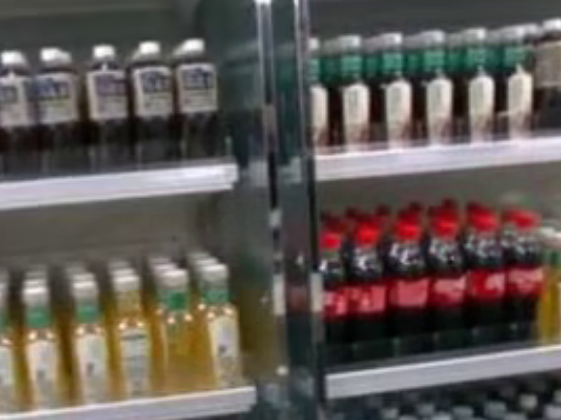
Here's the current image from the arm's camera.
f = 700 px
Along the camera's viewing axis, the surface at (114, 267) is 1.174 m out.
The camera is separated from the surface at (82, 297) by 1.038 m.
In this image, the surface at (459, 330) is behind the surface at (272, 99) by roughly 0.235 m.
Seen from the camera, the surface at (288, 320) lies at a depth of 1.029 m.
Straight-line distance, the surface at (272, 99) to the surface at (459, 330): 0.531 m.
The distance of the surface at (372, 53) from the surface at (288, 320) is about 0.479 m.
